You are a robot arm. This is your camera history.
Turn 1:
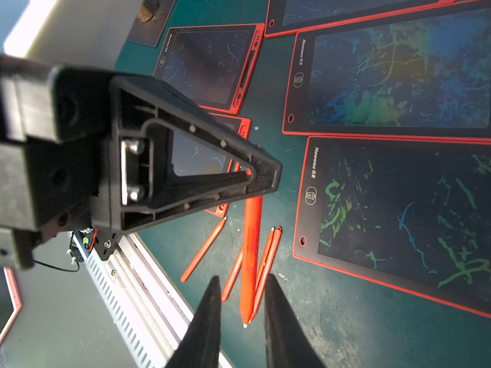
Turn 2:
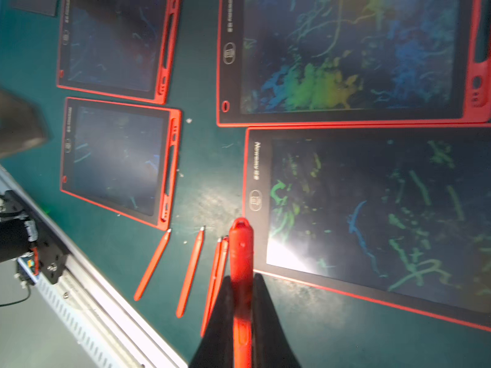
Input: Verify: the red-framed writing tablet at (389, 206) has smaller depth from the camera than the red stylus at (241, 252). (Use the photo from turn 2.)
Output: no
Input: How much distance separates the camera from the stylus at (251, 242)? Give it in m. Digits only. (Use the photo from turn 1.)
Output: 0.123
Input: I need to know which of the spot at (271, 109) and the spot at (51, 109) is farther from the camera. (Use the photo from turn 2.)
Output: spot at (51, 109)
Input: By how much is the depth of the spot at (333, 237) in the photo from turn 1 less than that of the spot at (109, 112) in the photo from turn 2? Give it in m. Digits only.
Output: 0.038
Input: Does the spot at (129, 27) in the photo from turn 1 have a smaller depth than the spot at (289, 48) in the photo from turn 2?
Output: yes
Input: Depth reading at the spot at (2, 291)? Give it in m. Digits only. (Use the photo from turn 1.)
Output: 0.539
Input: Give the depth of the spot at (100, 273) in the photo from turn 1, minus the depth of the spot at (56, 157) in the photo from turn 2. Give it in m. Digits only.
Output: 0.064
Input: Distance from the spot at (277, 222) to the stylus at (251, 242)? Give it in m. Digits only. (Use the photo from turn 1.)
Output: 0.159
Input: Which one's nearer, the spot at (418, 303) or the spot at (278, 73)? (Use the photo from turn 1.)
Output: spot at (418, 303)
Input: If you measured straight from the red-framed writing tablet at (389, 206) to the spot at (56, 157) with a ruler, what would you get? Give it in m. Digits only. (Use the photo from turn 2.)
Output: 0.475
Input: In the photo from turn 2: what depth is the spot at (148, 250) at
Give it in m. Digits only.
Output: 0.283
